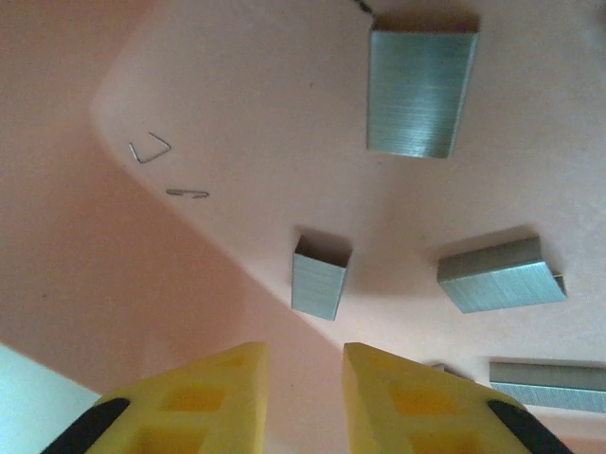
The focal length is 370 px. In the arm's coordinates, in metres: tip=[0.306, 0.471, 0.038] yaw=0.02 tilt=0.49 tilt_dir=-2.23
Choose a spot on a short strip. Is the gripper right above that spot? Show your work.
Short strip: pixel (319, 278)
Spot straight below the gripper: (324, 306)
Gap right in the picture ~ -0.003 m
Gap up in the picture ~ 0.013 m
Picture right, in the arm's axes = (cos(yaw), sin(yaw)) = (cos(0.02), sin(0.02)) = (1.000, 0.020)
Picture up, in the arm's axes = (-sin(yaw), cos(yaw)) = (-0.020, 1.000)
Move = gap right * picture right + gap up * picture up = -0.003 * (1.000, 0.020) + 0.013 * (-0.020, 1.000) = (-0.003, 0.013) m
Goal = tip + move = (0.306, 0.471) + (-0.003, 0.013) = (0.303, 0.484) m
Length of the move = sqrt((-0.003)**2 + 0.013**2) = 0.013 m
Lined up (within 0.02 m)? 0.013 < 0.02, so yes
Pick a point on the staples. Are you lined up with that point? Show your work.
Staples: pixel (420, 94)
Spot straight below the gripper: (324, 306)
Gap right in the picture ~ 0.011 m
Gap up in the picture ~ 0.065 m
Picture right, in the arm's axes = (cos(yaw), sin(yaw)) = (cos(0.02), sin(0.02)) = (1.000, 0.020)
Picture up, in the arm's axes = (-sin(yaw), cos(yaw)) = (-0.020, 1.000)
Move = gap right * picture right + gap up * picture up = 0.011 * (1.000, 0.020) + 0.065 * (-0.020, 1.000) = (0.010, 0.065) m
Goal = tip + move = (0.306, 0.471) + (0.010, 0.065) = (0.316, 0.536) m
Length of the move = sqrt(0.010**2 + 0.065**2) = 0.066 m
Lined up (within 0.02 m)? 0.066 >= 0.02, so no
